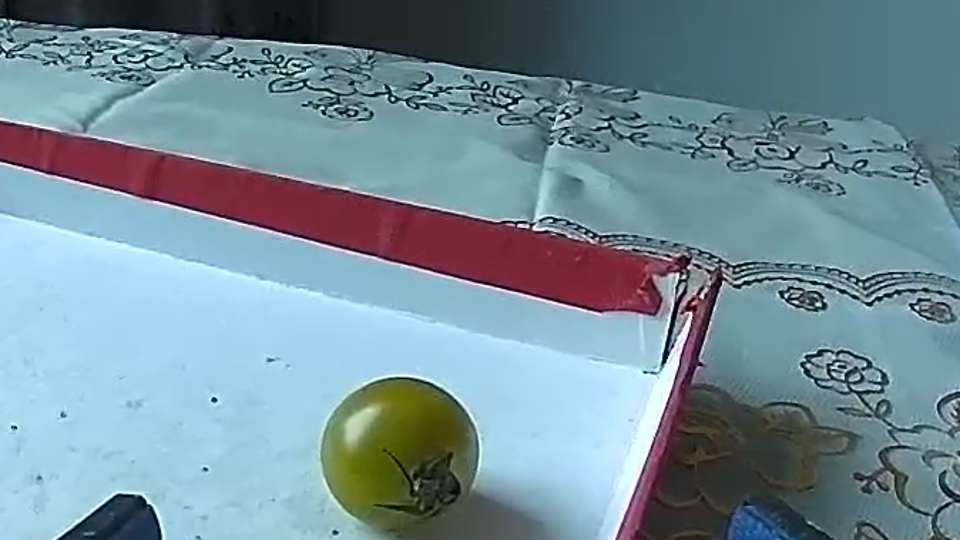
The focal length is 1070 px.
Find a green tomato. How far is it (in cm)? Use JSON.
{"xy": [399, 453], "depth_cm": 22.5}
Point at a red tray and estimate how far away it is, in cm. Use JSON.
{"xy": [399, 220], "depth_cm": 32.8}
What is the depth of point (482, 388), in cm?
29.8
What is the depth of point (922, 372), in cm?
34.0
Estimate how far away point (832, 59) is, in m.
1.10
